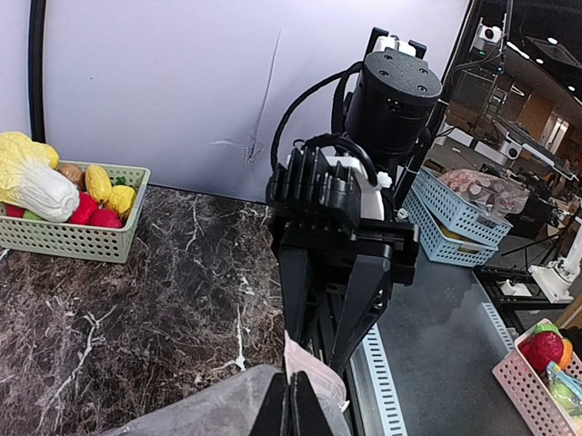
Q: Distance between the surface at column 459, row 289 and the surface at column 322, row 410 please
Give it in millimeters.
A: 738mm
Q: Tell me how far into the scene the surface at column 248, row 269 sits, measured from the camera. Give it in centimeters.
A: 56.2cm
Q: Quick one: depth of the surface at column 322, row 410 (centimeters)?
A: 6.9cm
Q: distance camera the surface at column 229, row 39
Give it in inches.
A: 23.3in
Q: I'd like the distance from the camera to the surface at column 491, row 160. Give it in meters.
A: 0.685m
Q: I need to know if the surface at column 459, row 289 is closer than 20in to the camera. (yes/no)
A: No
